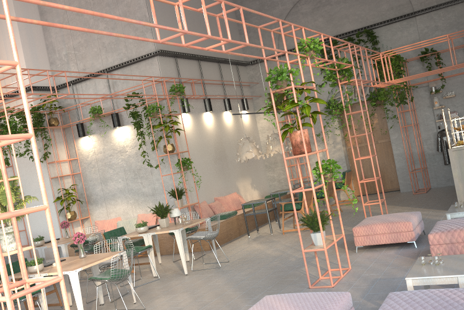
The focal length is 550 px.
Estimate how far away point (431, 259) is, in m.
5.508
